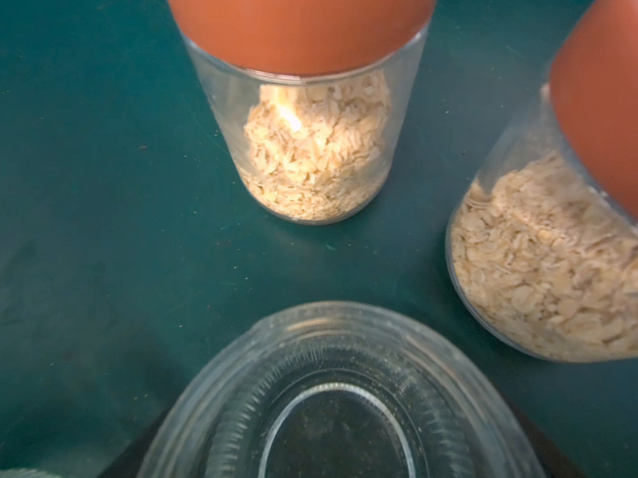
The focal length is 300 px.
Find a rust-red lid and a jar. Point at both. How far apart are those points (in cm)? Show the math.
Rust-red lid: pixel (288, 25), depth: about 7.2 cm
Jar: pixel (603, 225), depth: about 6.7 cm
Difference across the image: about 8.4 cm
Depth difference = 7.2 - 6.7 = 0.5 cm
Total distance = sqrt(difference across the image^2 + depth difference^2) = sqrt(8.4^2 + 0.5^2) = 8.4 cm
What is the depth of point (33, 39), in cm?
23.0
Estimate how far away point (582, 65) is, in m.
0.065
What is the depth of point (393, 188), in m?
0.172
